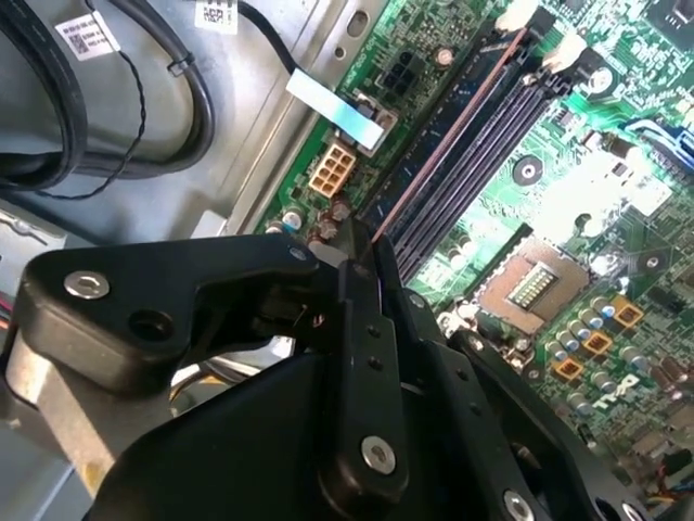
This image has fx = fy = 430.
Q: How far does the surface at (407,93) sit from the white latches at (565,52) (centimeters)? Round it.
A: 5
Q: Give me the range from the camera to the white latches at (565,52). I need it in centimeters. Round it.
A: 14
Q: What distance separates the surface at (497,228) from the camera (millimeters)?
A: 180
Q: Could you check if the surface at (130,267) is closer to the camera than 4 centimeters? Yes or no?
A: no
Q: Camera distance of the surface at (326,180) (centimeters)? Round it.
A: 16
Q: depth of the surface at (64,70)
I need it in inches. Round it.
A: 5
